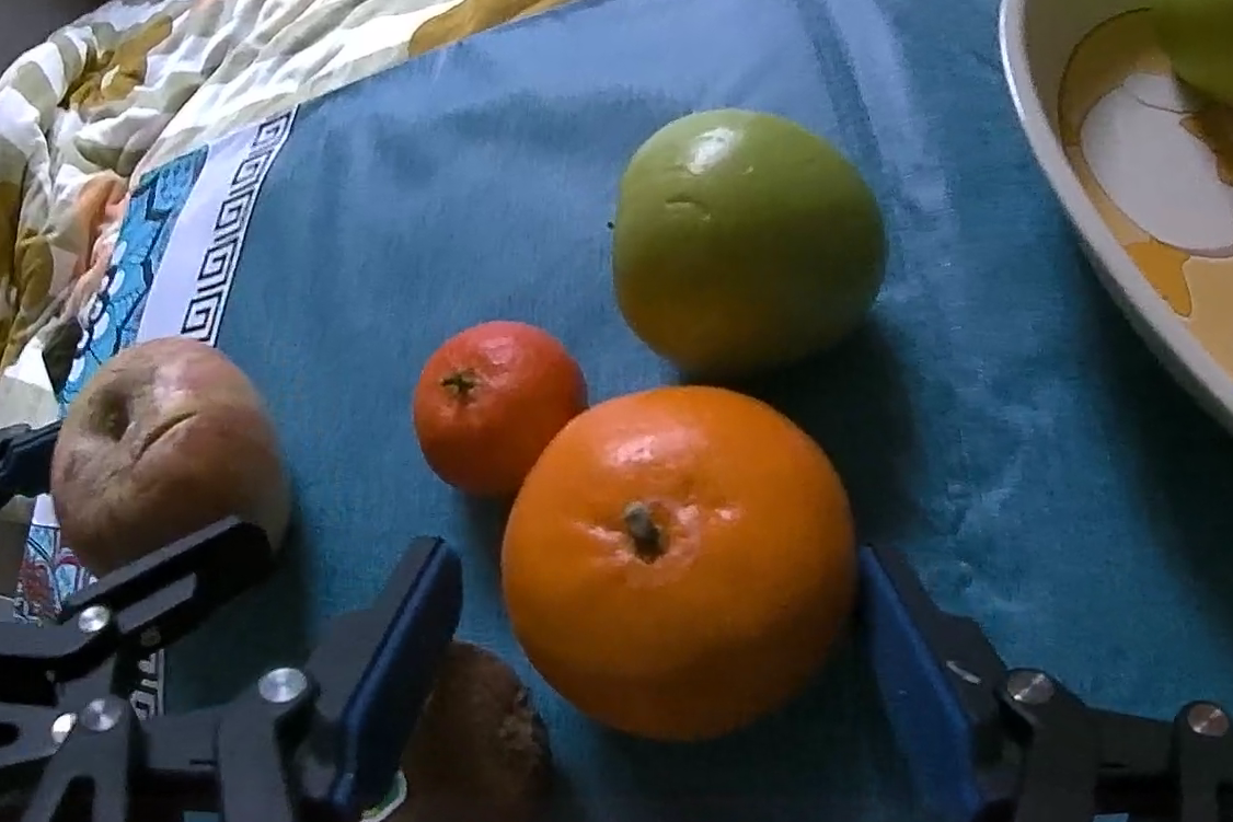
- Am I right that the green fruit at (748, 240) is wider than 3 cm? (Y/N)
- Y
- How far would I have to move to get from the apple at (164, 448) to the cloth at (998, 423) in a straight line? Tell me briefly.
- The distance is about 17.9 cm.
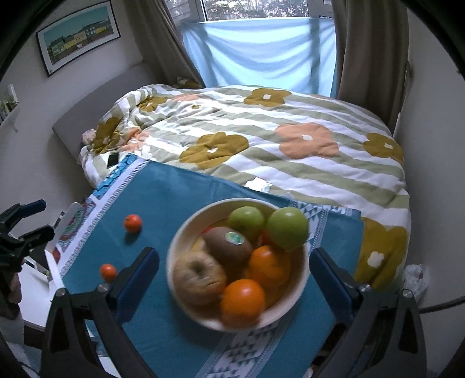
- How far would I have to move to get from the tangerine at (243, 302) to the bowl at (207, 315) in a straight line? Tell me briefly.
- The distance is about 6.6 cm.
